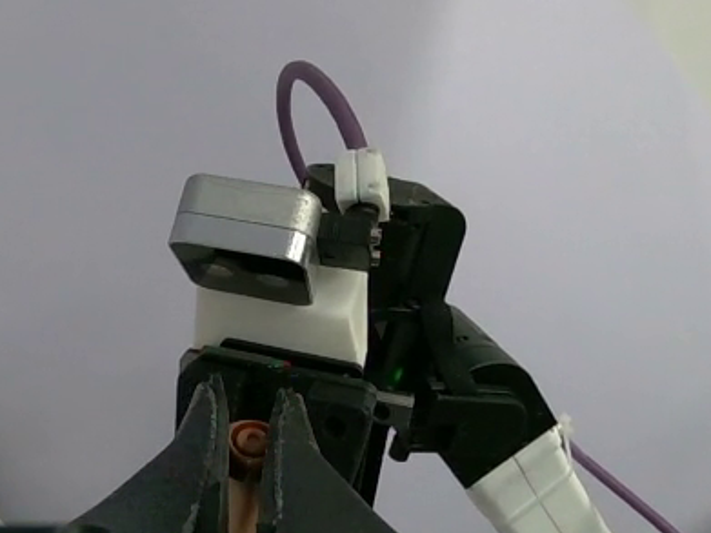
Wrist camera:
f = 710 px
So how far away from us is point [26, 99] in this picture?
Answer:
about 759 mm
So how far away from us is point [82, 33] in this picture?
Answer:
about 763 mm
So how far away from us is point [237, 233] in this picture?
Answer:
about 203 mm
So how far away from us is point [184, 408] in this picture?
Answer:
about 221 mm
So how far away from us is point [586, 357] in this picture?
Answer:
about 797 mm
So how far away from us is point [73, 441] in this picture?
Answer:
about 759 mm
